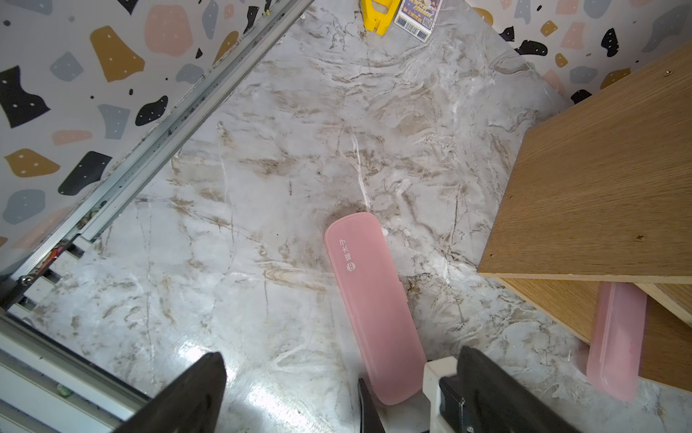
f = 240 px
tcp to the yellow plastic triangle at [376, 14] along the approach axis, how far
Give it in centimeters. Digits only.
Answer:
39.4
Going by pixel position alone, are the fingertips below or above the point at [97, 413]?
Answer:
above
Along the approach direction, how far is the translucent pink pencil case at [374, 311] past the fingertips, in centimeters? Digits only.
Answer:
15.4
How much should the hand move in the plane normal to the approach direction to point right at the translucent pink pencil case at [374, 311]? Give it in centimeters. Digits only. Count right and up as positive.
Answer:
3.9, -13.0
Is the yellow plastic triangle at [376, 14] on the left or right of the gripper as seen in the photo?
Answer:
right
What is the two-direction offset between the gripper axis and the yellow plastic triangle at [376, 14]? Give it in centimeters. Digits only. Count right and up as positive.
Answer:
5.2, 18.6
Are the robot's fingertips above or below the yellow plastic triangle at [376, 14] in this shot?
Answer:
below
